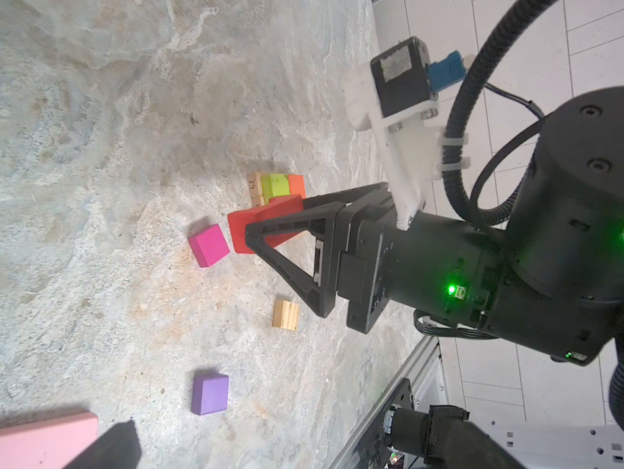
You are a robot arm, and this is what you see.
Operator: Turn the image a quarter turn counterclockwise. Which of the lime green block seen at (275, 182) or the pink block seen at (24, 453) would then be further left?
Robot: the lime green block
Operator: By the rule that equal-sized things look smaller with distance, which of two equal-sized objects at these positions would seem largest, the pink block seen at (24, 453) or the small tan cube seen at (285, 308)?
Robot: the pink block
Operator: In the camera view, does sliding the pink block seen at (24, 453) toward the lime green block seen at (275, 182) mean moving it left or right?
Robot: right
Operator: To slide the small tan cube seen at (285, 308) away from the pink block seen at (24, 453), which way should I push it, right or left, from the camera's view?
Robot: right
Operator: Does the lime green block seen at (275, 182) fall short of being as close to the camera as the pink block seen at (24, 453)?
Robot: yes
